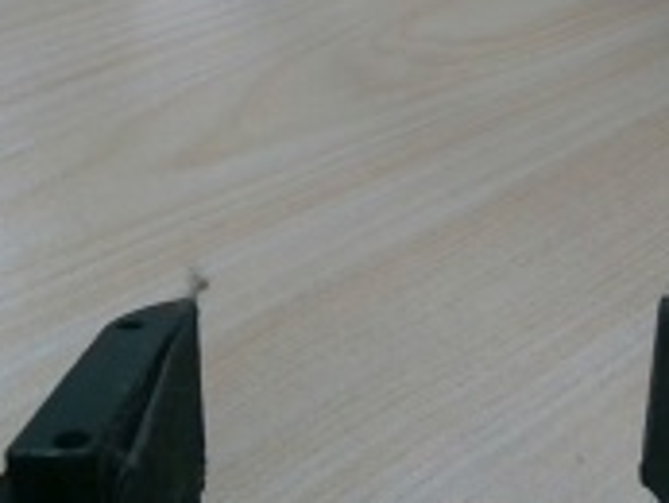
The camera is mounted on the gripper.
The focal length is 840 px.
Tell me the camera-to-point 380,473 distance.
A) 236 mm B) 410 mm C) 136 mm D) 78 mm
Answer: C
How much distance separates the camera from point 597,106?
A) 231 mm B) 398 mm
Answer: A
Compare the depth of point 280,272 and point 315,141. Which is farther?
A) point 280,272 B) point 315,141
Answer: B
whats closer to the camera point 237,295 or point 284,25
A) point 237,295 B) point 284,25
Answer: A
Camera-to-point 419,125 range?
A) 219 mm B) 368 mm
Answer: A
